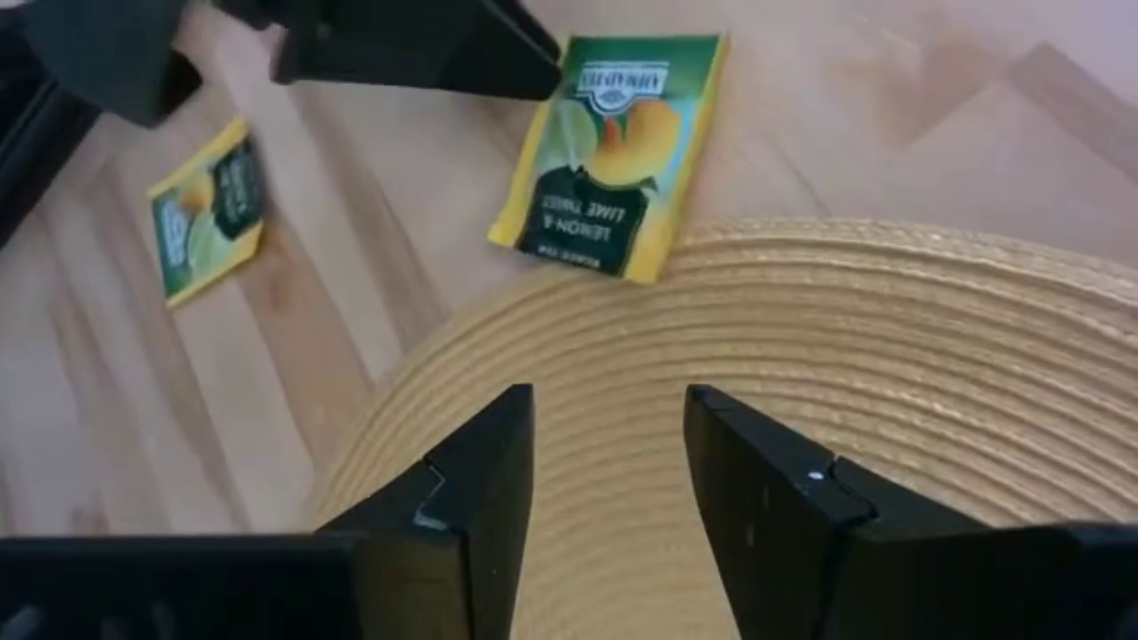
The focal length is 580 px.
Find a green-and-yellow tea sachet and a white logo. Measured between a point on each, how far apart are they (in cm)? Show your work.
Green-and-yellow tea sachet: pixel (591, 214), depth ≈ 18.2 cm
White logo: pixel (614, 82), depth ≈ 18.5 cm
Offset in the image plane ≈ 4.3 cm
Depth offset = 18.5 − 18.2 = 0.3 cm
Total distance = √(offset in the image plane² + depth offset²) = √(4.3² + 0.3²) = 4.3 cm
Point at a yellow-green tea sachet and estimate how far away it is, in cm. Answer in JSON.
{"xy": [207, 201], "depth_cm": 26.9}
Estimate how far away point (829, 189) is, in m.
0.15
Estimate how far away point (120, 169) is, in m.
0.31
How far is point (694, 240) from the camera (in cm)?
16.9
